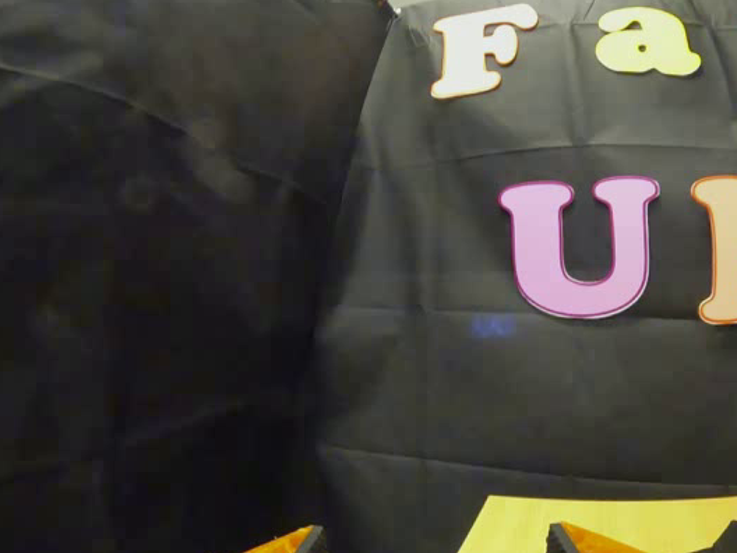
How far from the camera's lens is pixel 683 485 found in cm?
57.9

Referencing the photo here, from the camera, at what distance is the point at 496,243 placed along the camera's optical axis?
834mm

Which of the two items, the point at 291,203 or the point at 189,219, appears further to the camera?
the point at 291,203

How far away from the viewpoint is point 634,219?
26.95 inches

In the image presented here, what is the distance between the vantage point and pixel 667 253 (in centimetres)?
64.2

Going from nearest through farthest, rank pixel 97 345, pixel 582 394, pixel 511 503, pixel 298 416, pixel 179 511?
1. pixel 97 345
2. pixel 179 511
3. pixel 511 503
4. pixel 582 394
5. pixel 298 416

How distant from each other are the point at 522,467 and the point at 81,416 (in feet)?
2.45

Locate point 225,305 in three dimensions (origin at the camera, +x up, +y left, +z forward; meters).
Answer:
(-0.042, 0.203, 0.603)

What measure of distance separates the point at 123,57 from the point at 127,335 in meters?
0.34

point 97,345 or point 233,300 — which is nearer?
point 97,345

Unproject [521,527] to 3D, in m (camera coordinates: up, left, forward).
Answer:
(-0.390, -0.200, 0.489)

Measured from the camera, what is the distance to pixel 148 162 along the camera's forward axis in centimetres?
43.9

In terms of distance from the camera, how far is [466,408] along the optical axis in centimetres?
80.5

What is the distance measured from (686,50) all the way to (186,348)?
1.10 meters

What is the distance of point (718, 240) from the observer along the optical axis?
587 millimetres

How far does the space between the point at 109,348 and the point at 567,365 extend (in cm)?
71.6

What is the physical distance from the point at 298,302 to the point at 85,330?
456 mm

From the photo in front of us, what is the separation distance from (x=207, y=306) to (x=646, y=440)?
770 mm

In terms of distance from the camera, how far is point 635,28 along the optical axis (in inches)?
27.86

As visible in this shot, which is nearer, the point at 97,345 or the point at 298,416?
the point at 97,345

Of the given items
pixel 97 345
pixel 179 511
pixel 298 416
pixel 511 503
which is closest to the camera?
pixel 97 345

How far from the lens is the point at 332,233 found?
0.93 m

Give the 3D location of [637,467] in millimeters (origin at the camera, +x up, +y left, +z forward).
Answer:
(-394, -486, 631)
